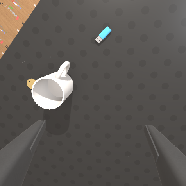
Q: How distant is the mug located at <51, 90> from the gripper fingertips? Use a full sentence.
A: The separation between the fingertips and the mug located at <51, 90> measures 11.8 inches.
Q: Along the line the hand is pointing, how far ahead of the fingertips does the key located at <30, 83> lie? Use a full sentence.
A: Projected onto the approach axis, the distance from the fingertips to the key located at <30, 83> comes to 10.3 inches.
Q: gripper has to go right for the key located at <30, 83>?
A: nope
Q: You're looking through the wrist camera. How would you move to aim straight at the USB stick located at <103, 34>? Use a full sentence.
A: Before approaching the USB stick located at <103, 34>, the arm must first move 0.4 inches to the right and 1.0 inches up.
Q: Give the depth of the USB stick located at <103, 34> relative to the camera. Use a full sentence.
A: From the viewpoint of this photo, the USB stick located at <103, 34> is 12.8 inches away.
